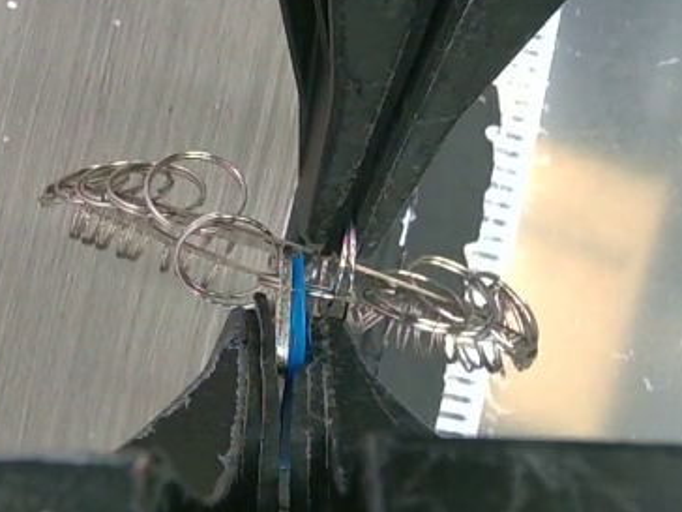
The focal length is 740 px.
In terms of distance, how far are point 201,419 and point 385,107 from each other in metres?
0.06

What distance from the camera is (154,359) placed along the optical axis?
0.43 metres

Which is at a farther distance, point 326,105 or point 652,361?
point 652,361

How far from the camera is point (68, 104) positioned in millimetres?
424

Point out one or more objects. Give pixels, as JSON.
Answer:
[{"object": "blue-headed key", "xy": [293, 314]}]

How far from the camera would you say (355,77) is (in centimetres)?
11.2

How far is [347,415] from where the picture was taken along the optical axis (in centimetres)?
9.0

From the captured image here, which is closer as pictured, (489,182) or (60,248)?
(60,248)

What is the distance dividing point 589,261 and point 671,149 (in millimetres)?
93

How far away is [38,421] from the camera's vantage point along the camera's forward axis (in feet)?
1.36

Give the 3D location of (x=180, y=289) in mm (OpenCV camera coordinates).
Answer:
(-94, 20, 430)

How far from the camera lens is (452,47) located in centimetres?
10.7

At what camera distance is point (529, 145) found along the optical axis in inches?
18.24

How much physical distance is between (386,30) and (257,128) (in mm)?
342

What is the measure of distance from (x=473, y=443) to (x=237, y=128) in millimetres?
418

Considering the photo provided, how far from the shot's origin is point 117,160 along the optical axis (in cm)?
42.7

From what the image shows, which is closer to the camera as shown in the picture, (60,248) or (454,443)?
(454,443)

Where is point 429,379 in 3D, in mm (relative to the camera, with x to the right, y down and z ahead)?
(53, 74, 447)
